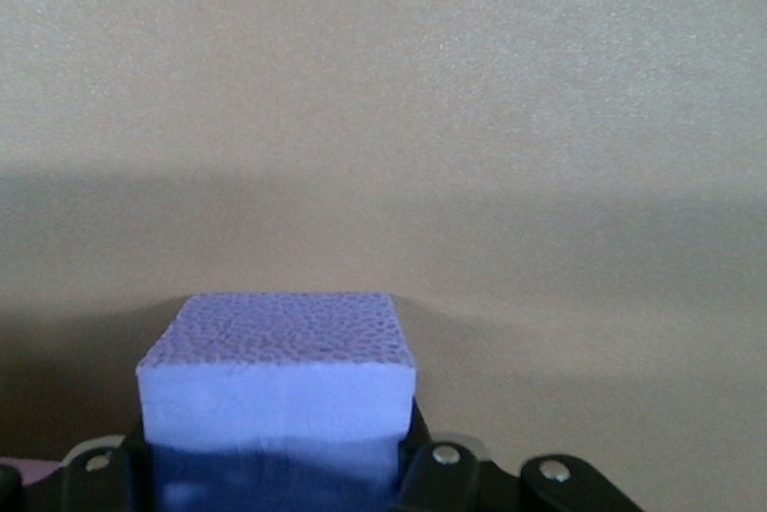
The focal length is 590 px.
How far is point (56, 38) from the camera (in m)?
0.168
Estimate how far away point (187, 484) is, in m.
0.121
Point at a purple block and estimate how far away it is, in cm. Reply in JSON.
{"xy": [277, 394], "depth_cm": 11.7}
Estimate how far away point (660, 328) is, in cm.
17.7
